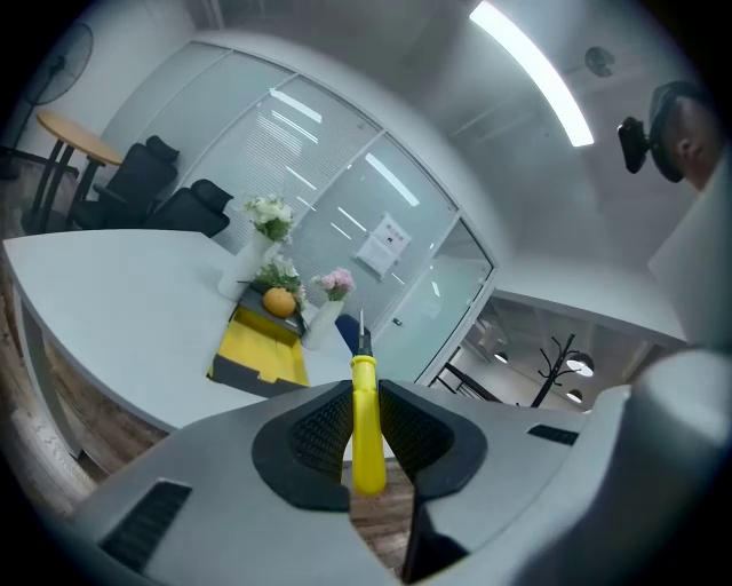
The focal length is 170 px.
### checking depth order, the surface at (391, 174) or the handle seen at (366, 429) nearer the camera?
It's the handle seen at (366, 429).

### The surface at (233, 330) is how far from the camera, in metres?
It's 0.364 m away.

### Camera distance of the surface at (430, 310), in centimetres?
That's 209.0 cm.

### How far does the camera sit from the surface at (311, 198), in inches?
The surface at (311, 198) sits about 49.5 in away.

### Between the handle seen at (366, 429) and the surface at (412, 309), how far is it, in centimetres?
Around 205.7 cm, point to point.

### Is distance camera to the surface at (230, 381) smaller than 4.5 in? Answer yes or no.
no

